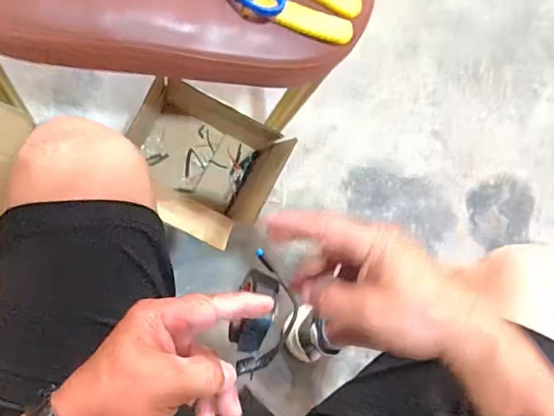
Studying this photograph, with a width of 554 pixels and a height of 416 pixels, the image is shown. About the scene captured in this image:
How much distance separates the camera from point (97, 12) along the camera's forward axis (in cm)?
38.9

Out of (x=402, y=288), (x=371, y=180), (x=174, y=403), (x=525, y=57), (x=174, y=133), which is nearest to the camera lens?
(x=174, y=403)

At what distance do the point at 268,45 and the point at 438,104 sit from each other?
58.7cm

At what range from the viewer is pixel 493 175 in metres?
0.96

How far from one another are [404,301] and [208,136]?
57.4 cm

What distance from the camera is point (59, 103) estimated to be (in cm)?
75.7

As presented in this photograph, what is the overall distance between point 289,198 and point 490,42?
0.50 metres

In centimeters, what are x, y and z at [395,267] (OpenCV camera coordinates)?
(7.5, 3.9, 31.4)

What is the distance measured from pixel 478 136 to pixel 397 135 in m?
0.15

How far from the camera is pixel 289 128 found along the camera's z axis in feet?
2.85

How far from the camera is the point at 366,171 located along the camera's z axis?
35.72 inches

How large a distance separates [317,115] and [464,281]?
487 millimetres

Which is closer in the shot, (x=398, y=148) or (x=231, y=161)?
(x=231, y=161)

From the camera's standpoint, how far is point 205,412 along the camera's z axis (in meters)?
0.32

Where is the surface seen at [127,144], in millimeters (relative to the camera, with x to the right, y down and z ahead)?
(-112, -47, 341)

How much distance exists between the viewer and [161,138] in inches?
31.59

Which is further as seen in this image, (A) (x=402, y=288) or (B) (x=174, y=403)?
(A) (x=402, y=288)

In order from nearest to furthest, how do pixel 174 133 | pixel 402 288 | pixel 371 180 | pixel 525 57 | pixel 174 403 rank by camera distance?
pixel 174 403, pixel 402 288, pixel 174 133, pixel 371 180, pixel 525 57

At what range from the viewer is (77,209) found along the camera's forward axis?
312 mm

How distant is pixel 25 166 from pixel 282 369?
609 millimetres

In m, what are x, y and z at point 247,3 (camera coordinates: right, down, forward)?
(-0.025, -0.155, 0.373)

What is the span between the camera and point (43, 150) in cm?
31.4

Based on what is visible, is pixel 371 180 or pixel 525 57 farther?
pixel 525 57
